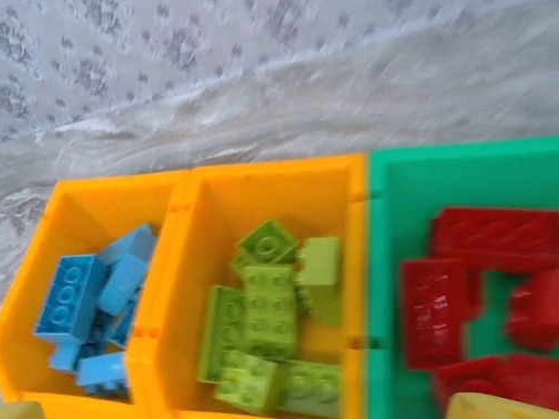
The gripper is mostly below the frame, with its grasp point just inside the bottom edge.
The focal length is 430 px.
Should the hand be moved left or right to match up with the green bin at (384,322)? Use a full sentence. From the hand's current position, the green bin at (384,322) is to the right.
Forward gap along the gripper's axis between gripper tips and the green bin at (384,322)? No need to be exact. Use a full sentence. The remaining forward travel before the fingers are even with the green bin at (384,322) is 105 mm.
